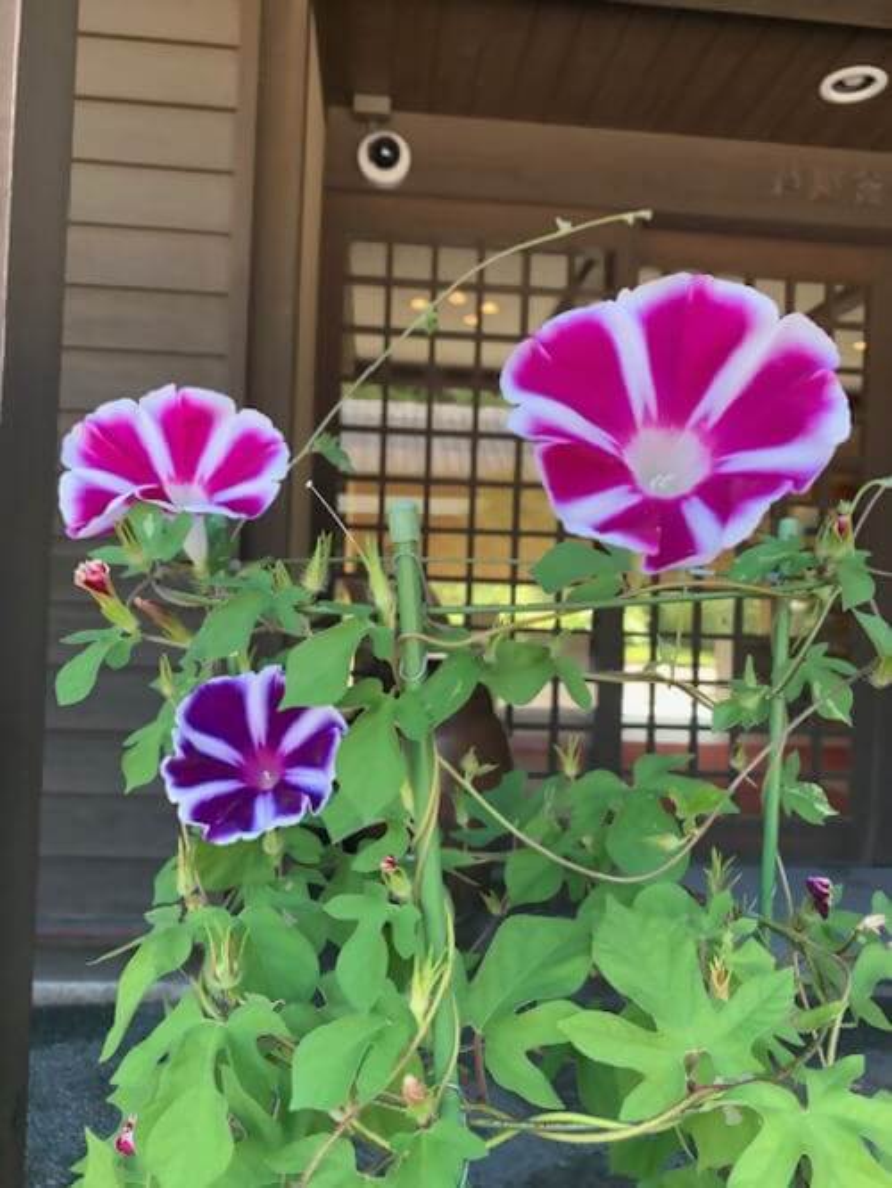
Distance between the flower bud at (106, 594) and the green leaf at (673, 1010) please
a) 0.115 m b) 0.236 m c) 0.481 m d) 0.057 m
b) 0.236 m

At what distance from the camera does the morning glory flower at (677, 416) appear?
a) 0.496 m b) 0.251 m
a) 0.496 m

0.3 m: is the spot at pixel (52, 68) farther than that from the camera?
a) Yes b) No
a) Yes

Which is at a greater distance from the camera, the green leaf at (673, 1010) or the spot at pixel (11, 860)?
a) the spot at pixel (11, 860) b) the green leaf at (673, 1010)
a) the spot at pixel (11, 860)

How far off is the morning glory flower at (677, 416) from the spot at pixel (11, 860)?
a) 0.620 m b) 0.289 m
b) 0.289 m

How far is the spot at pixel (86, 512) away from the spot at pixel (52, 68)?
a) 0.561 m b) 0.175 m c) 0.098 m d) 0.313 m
b) 0.175 m

